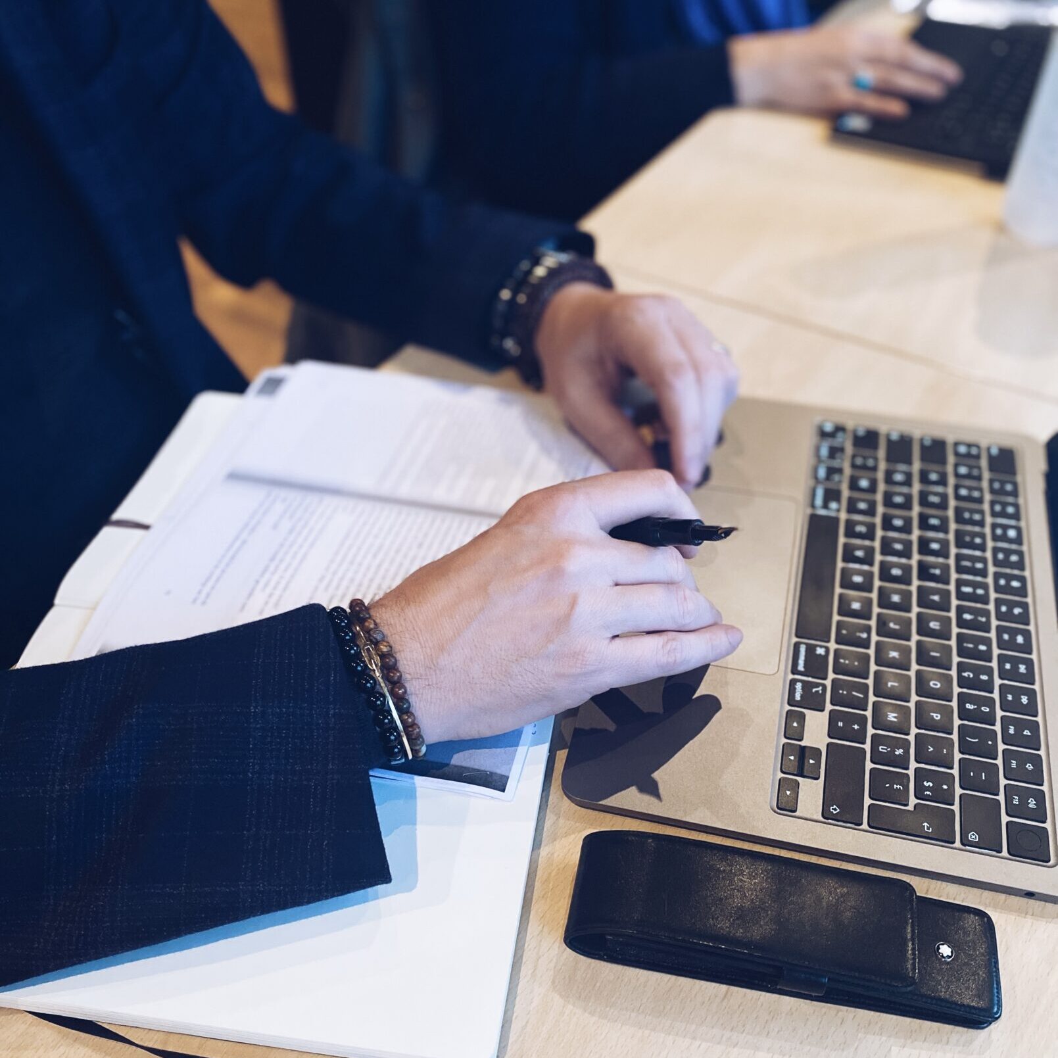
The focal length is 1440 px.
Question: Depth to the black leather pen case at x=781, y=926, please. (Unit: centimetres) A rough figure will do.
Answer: about 53 cm

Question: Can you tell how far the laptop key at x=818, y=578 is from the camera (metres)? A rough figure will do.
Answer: about 0.64 m

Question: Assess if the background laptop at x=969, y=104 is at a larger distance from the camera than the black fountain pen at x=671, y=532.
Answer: yes

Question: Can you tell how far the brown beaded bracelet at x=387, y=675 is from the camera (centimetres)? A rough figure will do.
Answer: about 58 cm

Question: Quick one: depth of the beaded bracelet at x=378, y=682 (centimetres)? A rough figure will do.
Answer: about 58 cm

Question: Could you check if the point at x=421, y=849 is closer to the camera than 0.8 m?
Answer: yes

